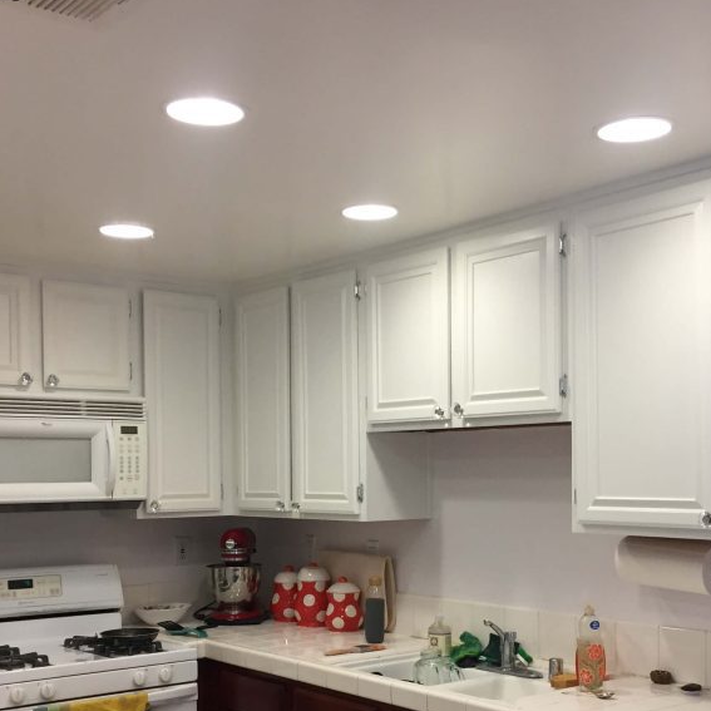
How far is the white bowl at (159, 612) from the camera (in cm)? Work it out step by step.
Opposite edges: (133, 611), (190, 607)
Physical span ~ 22.6 cm
Span in the image = sqrt((190 - 133)**2 + (611 - 607)**2) = 57 px
Focal length ~ 1040 px
Depth = focal length * physical span / span in the image = 1040 * 22.6 / 57 = 412.4 cm
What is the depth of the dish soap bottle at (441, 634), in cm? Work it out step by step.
Opposite edges: (441, 616), (442, 654)
Physical span ~ 12.7 cm
Span in the image = sqrt((442 - 441)**2 + (654 - 616)**2) = 38 px
Depth = focal length * physical span / span in the image = 1040 * 12.7 / 38 = 347.6 cm
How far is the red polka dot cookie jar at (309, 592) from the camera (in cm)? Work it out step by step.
Opposite edges: (314, 564), (308, 627)
Physical span ~ 24.9 cm
Span in the image = sqrt((314 - 308)**2 + (627 - 564)**2) = 63 px
Depth = focal length * physical span / span in the image = 1040 * 24.9 / 63 = 411.0 cm
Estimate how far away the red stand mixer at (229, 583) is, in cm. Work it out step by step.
Opposite edges: (229, 528), (229, 624)
Physical span ~ 39.0 cm
Span in the image = 624 - 528 = 96 px
Depth = focal length * physical span / span in the image = 1040 * 39.0 / 96 = 422.5 cm
